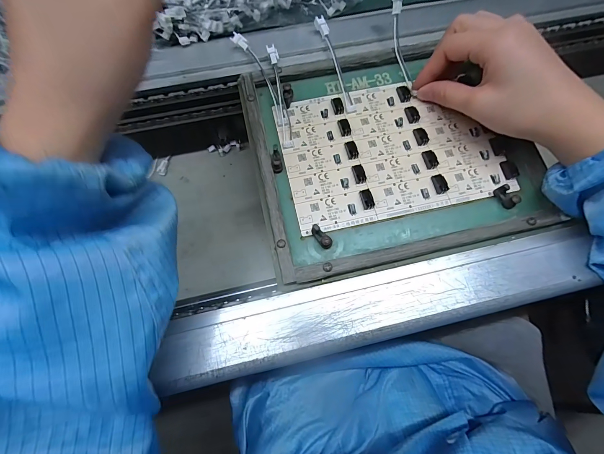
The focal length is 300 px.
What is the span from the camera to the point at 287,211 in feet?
0.825

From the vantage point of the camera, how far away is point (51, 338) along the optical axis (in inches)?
6.07

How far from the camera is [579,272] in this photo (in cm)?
22.9

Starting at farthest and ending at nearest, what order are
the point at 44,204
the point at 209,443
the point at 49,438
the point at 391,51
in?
the point at 209,443, the point at 391,51, the point at 49,438, the point at 44,204

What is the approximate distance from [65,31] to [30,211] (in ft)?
0.253

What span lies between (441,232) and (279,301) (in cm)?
14.5

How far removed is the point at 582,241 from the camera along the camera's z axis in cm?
23.7

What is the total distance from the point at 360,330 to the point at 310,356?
40 millimetres

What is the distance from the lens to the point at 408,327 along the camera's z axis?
0.217m

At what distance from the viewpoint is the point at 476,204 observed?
257mm

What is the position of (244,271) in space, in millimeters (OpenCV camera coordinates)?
(-67, 52, 350)

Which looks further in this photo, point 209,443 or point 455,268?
point 209,443

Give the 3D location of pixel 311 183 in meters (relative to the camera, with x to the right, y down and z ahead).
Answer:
(0.008, -0.038, 0.258)

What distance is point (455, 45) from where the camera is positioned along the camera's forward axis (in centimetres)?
23.4

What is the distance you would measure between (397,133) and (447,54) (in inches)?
2.77

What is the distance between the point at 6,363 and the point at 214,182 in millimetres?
258

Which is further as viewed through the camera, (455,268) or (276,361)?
(455,268)

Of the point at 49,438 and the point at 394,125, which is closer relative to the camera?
the point at 49,438

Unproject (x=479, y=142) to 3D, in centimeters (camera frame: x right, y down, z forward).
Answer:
(16.2, -7.7, 27.0)

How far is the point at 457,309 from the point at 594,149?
0.147 metres

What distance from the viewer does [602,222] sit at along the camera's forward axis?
0.211 m

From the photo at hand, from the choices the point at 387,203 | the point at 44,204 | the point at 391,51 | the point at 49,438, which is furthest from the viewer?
the point at 391,51

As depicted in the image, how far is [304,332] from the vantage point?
21.3 cm
